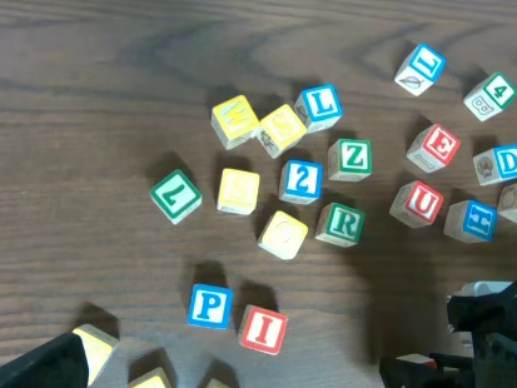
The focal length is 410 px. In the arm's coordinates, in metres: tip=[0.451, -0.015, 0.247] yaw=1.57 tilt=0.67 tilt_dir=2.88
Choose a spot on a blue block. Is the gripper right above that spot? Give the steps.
Blue block: at (212, 297)
Spot straight below the gripper: (214, 312)
Error right in the picture ≈ -0.002 m
Error up in the picture ≈ 0.012 m
Picture right, in the arm's axes = (cos(yaw), sin(yaw)) = (cos(1.57), sin(1.57)) = (0.001, 1.000)
Picture up, in the arm's axes = (-sin(yaw), cos(yaw)) = (-1.000, 0.001)
Move = error right × picture right + error up × picture up = -0.002 × (0.001, 1.000) + 0.012 × (-1.000, 0.001) = (-0.012, -0.002) m
Goal = tip + move = (0.451, -0.015) + (-0.012, -0.002) = (0.439, -0.017) m
Distance to move = √((-0.012)² + (-0.002)²) = 0.012 m
Lined up (within 0.02 m)? 0.012 < 0.02, so yes
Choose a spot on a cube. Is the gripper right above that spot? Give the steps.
Cube: at (175, 194)
Spot straight below the gripper: (214, 312)
Error right in the picture ≈ -0.034 m
Error up in the picture ≈ 0.090 m
Picture right, in the arm's axes = (cos(yaw), sin(yaw)) = (cos(1.57), sin(1.57)) = (0.001, 1.000)
Picture up, in the arm's axes = (-sin(yaw), cos(yaw)) = (-1.000, 0.001)
Move = error right × picture right + error up × picture up = -0.034 × (0.001, 1.000) + 0.090 × (-1.000, 0.001) = (-0.090, -0.034) m
Goal = tip + move = (0.451, -0.015) + (-0.090, -0.034) = (0.361, -0.049) m
Distance to move = √((-0.090)² + (-0.034)²) = 0.096 m
Lined up (within 0.02 m)? 0.096 ≥ 0.02, so no
